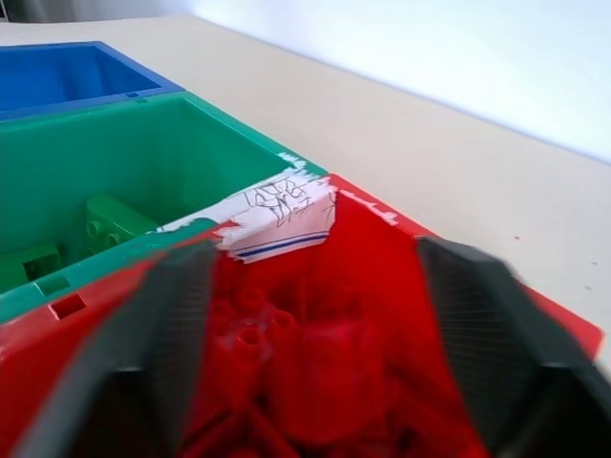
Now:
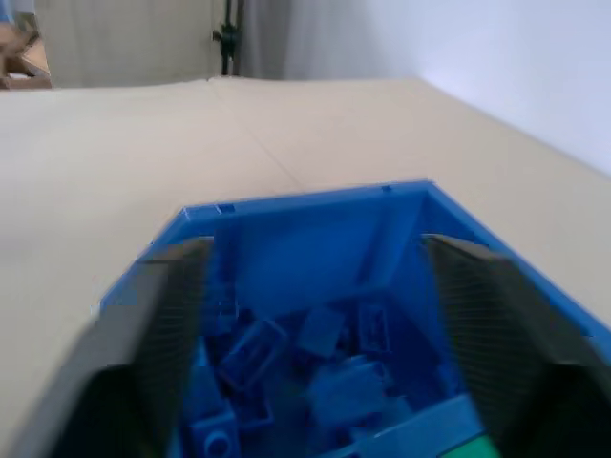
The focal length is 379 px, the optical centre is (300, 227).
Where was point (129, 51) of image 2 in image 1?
out of view
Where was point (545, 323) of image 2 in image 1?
on the gripper
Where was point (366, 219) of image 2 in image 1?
[60, 96]
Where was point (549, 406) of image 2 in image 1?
on the gripper
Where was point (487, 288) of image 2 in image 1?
on the gripper
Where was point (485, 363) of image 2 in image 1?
on the gripper
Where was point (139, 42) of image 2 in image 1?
out of view
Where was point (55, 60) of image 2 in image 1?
out of view
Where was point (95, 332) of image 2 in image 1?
on the gripper
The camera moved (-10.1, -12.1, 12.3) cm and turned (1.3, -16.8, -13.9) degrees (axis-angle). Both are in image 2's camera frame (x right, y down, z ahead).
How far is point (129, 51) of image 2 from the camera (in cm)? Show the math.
Match in image 1: out of view, so can't triangulate
Depth by eye ≈ 87.1 cm
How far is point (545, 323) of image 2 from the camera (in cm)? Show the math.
Match in image 1: it moves with the camera, so can't triangulate
Depth by eye ≈ 6.2 cm
